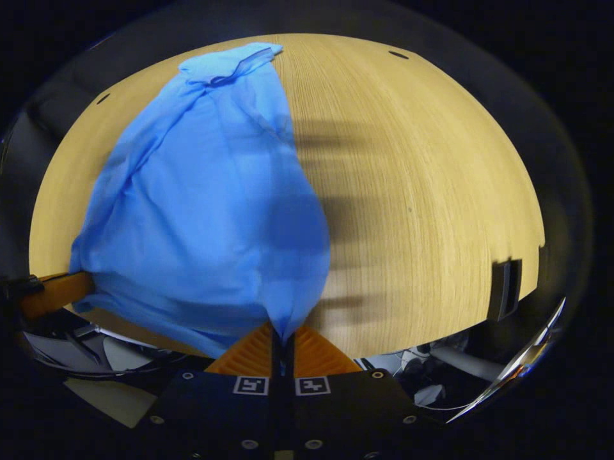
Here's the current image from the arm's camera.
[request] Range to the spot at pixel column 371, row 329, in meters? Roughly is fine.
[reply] 0.14
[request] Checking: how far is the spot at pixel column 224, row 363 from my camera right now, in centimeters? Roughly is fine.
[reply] 8
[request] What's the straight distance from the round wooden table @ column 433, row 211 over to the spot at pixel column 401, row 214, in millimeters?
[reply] 38
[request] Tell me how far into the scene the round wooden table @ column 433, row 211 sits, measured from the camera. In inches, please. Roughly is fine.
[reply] 7
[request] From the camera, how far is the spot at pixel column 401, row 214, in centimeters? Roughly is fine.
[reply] 16
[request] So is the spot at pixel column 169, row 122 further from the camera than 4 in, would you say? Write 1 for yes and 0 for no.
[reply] 1
